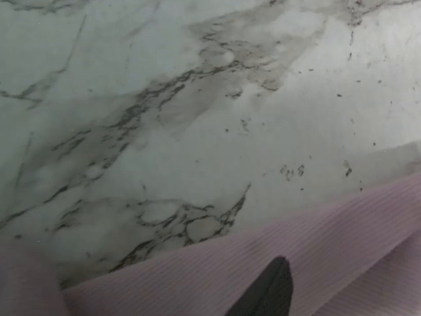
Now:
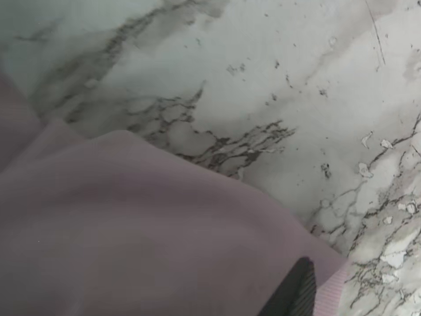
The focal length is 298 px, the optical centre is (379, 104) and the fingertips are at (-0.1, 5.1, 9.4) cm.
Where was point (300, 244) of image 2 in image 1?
out of view
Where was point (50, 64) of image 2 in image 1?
[42, 137]
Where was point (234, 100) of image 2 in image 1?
[287, 219]
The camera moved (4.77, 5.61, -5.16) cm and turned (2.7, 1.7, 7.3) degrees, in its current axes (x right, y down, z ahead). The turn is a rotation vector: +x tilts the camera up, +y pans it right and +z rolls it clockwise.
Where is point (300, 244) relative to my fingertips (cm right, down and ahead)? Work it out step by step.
Same point in image 1: out of view, so can't triangulate
Depth ≈ 15.0 cm
Right of the camera ≈ -4.0 cm
Down from the camera ≈ 6.6 cm
Offset = (right, down, depth) - fingertips = (-4.0, 6.6, 15.0) - (-0.1, 5.1, 9.4) = (-3.9, 1.5, 5.6) cm
Between the fingers? no
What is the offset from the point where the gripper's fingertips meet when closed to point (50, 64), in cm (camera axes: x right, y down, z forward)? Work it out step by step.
Same point in image 1: (42, 137)
Lens distortion: small
Corrected for the turn = (42, 137) rotated by (-2.7, -1.7, -7.3) degrees = (26, 198)
Parallax in y = 198 - 64 = 134 px
Pixels from centre = 198 - 104 = 94 px
Depth = (focal length * move down - pixels from centre * move ahead) / parallax = (298 * 5.61 - 94 * (-5.16)) / 134 = (1671.78 - (-485.04)) / 134 = 2156.82 / 134 = 16.1 cm
Right of the camera = (x - centre x) * depth / focal length = (50 - 379) * 16.1 / 298 = -17.8 cm
Down from the camera = (y - centre y) * depth / focal length = (64 - 104) * 16.1 / 298 = -2.2 cm
Offset = (right, down, depth) - fingertips = (-17.8, -2.2, 16.1) - (-0.1, 5.1, 9.4) = (-17.7, -7.3, 6.7) cm
Between the fingers? no
